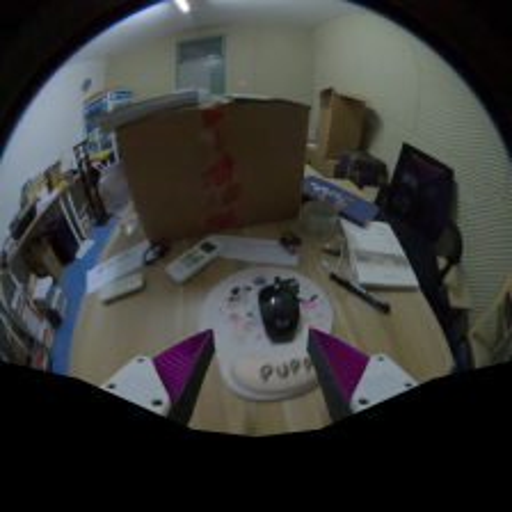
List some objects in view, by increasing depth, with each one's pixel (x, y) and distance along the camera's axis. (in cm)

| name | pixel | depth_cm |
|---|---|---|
| round mouse pad | [257, 369] | 24.9 |
| black computer mouse | [277, 305] | 30.0 |
| black marker pen | [371, 298] | 33.7 |
| white remote control | [129, 284] | 36.2 |
| cardboard box | [206, 168] | 38.1 |
| clear plastic bottle | [113, 181] | 39.8 |
| white book | [378, 259] | 40.7 |
| white remote control | [193, 261] | 40.8 |
| white paper sheet | [131, 259] | 43.6 |
| white paper sheet | [257, 250] | 45.8 |
| cardboard box | [341, 113] | 146.8 |
| cardboard box | [323, 165] | 191.1 |

